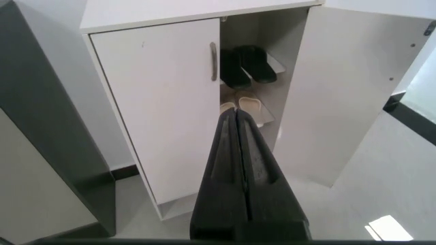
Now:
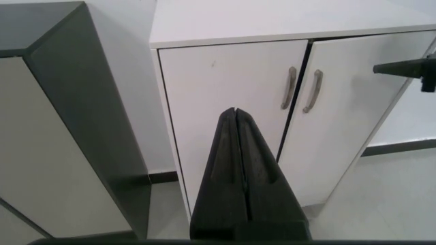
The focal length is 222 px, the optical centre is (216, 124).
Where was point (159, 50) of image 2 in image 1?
[90, 34]
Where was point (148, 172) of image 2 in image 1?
[110, 169]
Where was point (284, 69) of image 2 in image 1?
[205, 44]
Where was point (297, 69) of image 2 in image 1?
[216, 44]
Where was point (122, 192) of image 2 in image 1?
[81, 185]
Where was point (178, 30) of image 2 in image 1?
[107, 18]
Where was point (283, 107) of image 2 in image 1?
[213, 79]
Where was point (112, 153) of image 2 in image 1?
[66, 147]
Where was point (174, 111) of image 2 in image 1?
[116, 92]
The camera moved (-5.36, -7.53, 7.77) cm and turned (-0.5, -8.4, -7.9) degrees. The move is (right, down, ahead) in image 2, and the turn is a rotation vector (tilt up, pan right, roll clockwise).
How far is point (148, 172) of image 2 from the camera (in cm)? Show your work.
In image 1: (110, 169)
Lens distortion: small
Without the rotation = (110, 169) rotated by (0.5, 8.4, 7.9) degrees = (143, 153)
Parallax in y = 153 - 172 = -19 px
Pixels from centre = 153 - 124 = 29 px
Depth = (focal length × move down - pixels from centre × move ahead) / parallax = (222 × (-7.53) - 29 × 7.77) / (-19) = (-1671.66 - 225.33) / (-19) = -1896.99 / (-19) = 99.8 cm
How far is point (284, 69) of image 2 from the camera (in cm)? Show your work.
In image 1: (205, 44)
Lens distortion: small
Without the rotation = (205, 44) rotated by (0.5, 8.4, 7.9) degrees = (249, 43)
Parallax in x = 249 - 284 = -35 px
Pixels from centre = 249 - 216 = 33 px
Depth = (focal length × move right - pixels from centre × move ahead) / parallax = (222 × (-5.36) - 33 × 7.77) / (-35) = (-1189.92 - 256.41) / (-35) = -1446.33 / (-35) = 41.3 cm
